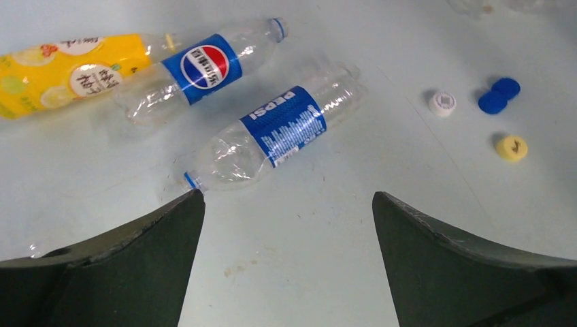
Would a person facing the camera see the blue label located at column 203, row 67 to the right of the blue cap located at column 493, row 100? yes
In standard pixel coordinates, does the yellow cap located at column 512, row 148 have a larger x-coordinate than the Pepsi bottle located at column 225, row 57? yes
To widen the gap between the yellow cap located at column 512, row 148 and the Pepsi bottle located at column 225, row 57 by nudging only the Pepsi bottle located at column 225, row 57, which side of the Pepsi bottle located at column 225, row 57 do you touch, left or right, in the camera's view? right
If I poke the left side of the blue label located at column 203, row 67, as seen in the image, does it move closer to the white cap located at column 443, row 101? yes
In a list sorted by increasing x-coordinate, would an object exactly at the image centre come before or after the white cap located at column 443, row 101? before
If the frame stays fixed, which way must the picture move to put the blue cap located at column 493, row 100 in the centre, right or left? left
